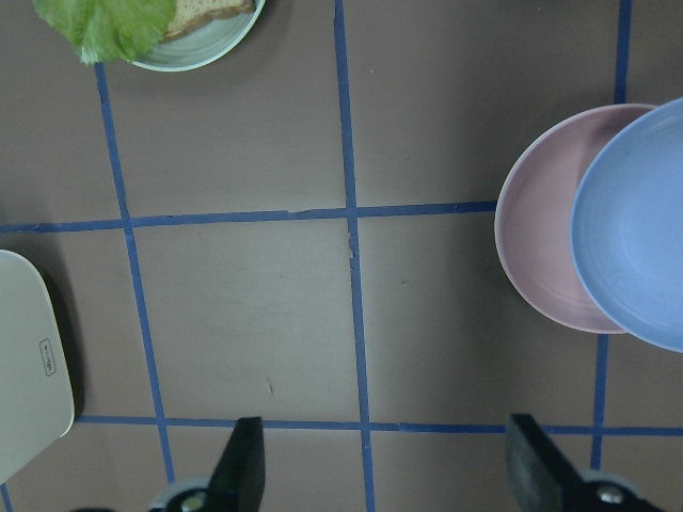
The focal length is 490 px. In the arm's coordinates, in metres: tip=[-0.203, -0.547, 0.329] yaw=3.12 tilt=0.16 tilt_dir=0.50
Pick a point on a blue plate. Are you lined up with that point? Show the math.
Blue plate: pixel (626, 213)
Going straight down, the gripper lands at: (407, 249)
Gap right in the image ≈ 0.197 m
Gap up in the image ≈ 0.034 m
Image right, in the arm's axes = (cos(yaw), sin(yaw)) = (cos(3.12), sin(3.12)) = (-1.000, 0.022)
Image up, in the arm's axes = (-sin(yaw), cos(yaw)) = (-0.022, -1.000)
Move = gap right × image right + gap up × image up = 0.197 × (-1.000, 0.022) + 0.034 × (-0.022, -1.000) = (-0.198, -0.030) m
New position = tip + move = (-0.203, -0.547) + (-0.198, -0.030) = (-0.401, -0.577) m
Distance to move = √((-0.198)² + (-0.030)²) = 0.200 m
Lined up (within 0.02 m)? 0.200 ≥ 0.02, so no
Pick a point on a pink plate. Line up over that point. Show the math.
Pink plate: pixel (541, 184)
Going straight down, the gripper lands at: (407, 249)
Gap right in the image ≈ 0.121 m
Gap up in the image ≈ 0.063 m
Image right, in the arm's axes = (cos(yaw), sin(yaw)) = (cos(3.12), sin(3.12)) = (-1.000, 0.022)
Image up, in the arm's axes = (-sin(yaw), cos(yaw)) = (-0.022, -1.000)
Move = gap right × image right + gap up × image up = 0.121 × (-1.000, 0.022) + 0.063 × (-0.022, -1.000) = (-0.122, -0.060) m
New position = tip + move = (-0.203, -0.547) + (-0.122, -0.060) = (-0.325, -0.607) m
Distance to move = √((-0.122)² + (-0.060)²) = 0.136 m
Lined up already (within 0.02 m)? 0.136 ≥ 0.02, so no
